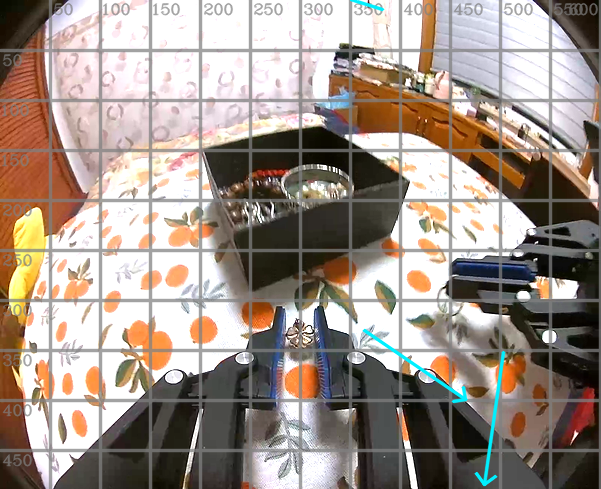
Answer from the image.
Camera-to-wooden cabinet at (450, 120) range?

roughly 0.96 meters

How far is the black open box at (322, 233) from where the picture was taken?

roughly 0.14 meters

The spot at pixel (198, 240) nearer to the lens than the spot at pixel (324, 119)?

yep

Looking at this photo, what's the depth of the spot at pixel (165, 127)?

roughly 1.46 meters

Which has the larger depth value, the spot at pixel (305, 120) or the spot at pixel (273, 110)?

the spot at pixel (273, 110)

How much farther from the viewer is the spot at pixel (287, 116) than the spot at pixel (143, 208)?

roughly 1.05 meters

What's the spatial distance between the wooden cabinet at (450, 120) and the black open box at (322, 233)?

roughly 1.42 meters

